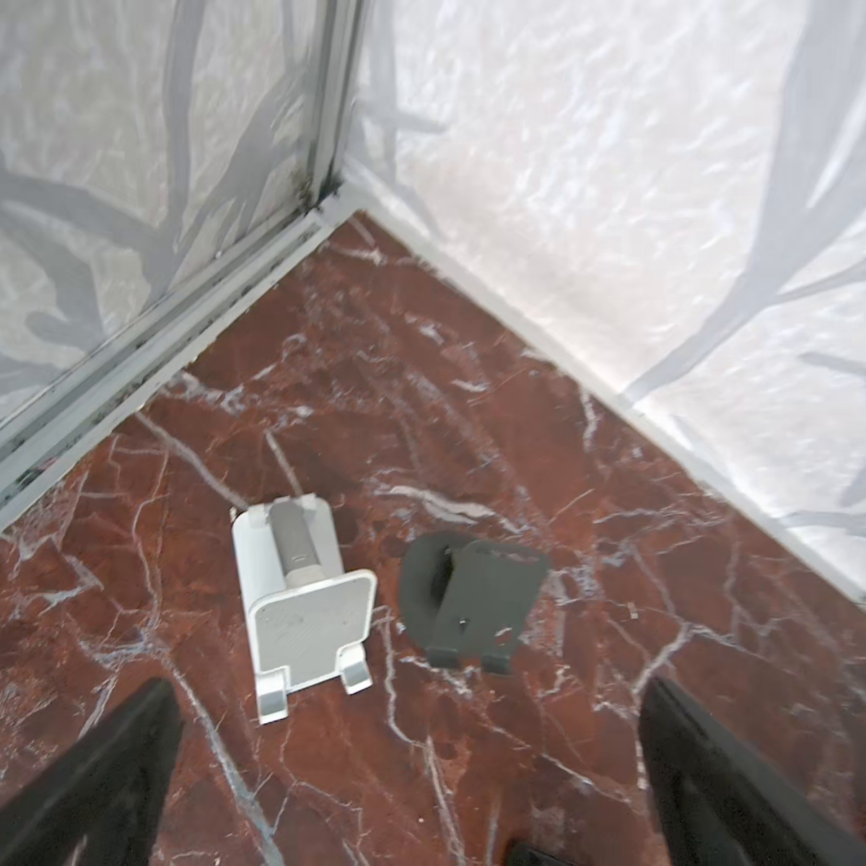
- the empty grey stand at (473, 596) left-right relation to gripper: right
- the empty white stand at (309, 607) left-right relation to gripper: left
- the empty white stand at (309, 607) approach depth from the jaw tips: 12 centimeters
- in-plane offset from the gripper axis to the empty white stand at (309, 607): 5 centimeters to the left and 10 centimeters down
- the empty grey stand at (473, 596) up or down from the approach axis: down
